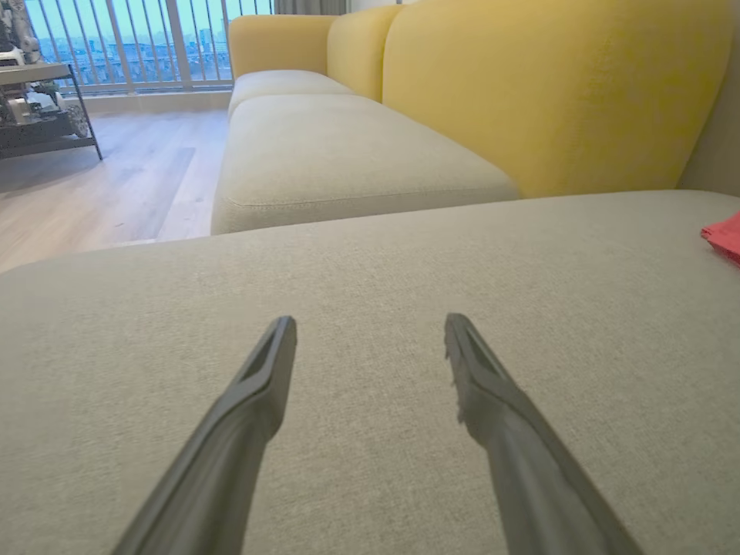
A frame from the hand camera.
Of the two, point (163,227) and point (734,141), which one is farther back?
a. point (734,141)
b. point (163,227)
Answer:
b.
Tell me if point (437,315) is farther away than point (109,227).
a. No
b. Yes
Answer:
a.
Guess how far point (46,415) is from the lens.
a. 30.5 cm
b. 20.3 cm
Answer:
b.
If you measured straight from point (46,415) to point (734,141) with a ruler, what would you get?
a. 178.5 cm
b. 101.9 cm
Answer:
b.
